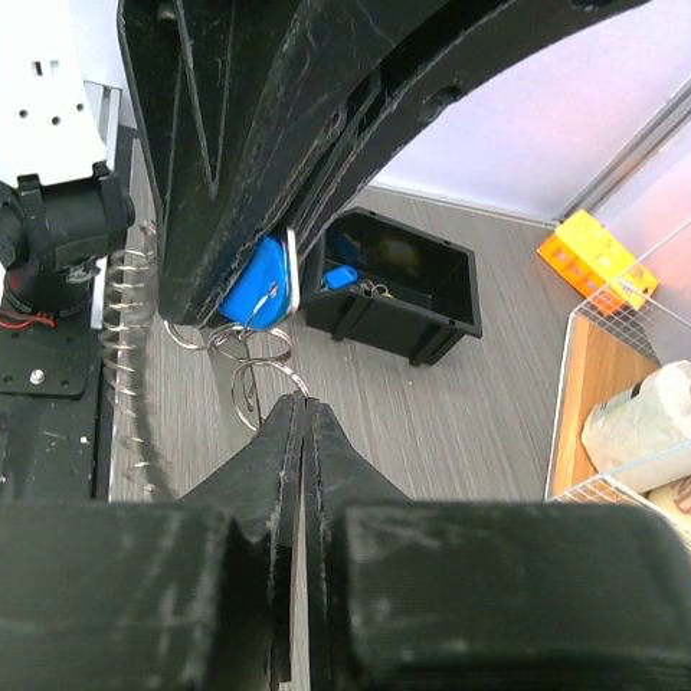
Question: Determine if the black bin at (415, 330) is positioned left of the end effector.
Answer: Nope.

Question: Is the gripper going to be short of the black bin even after moving 50cm in the direction it points?
Answer: Nope.

